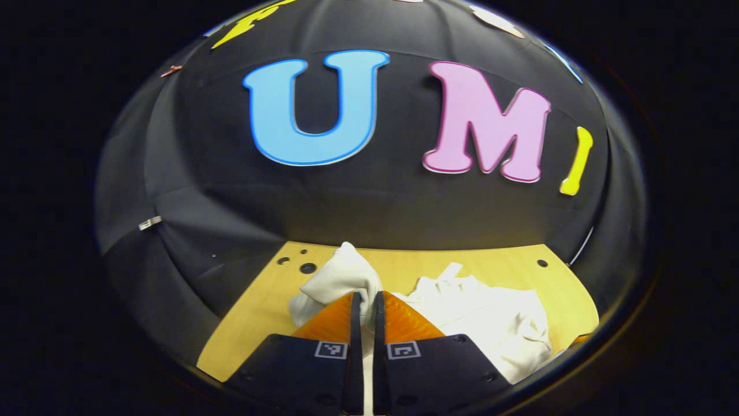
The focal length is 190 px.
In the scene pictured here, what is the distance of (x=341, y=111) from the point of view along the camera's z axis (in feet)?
1.088

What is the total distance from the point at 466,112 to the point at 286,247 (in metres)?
0.727

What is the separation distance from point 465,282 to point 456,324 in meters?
0.160

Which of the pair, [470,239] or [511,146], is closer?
[511,146]

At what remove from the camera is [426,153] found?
377mm

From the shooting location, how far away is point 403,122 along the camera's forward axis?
342 mm

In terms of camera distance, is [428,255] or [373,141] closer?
[373,141]

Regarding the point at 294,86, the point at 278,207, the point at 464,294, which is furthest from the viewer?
the point at 278,207

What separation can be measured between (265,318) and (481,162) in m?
0.667

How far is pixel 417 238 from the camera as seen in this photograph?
0.559m

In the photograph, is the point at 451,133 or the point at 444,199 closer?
the point at 451,133

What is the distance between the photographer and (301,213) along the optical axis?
524 mm

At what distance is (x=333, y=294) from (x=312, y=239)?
482 mm

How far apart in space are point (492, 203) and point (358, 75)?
50.0 cm

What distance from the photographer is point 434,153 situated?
0.372 meters

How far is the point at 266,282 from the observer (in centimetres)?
44.4

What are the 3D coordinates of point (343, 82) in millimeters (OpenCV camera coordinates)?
(-52, -306, 294)

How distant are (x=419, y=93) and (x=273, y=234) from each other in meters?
0.669

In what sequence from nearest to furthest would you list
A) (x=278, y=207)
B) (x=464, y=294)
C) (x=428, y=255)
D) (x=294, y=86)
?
(x=294, y=86), (x=464, y=294), (x=278, y=207), (x=428, y=255)

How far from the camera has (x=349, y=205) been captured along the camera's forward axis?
0.489 meters

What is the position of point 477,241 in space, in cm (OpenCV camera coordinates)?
(37.5, 11.6, 55.1)

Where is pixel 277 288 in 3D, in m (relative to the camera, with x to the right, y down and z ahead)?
(-0.255, 0.240, 0.431)

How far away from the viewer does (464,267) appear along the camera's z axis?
1.686 ft
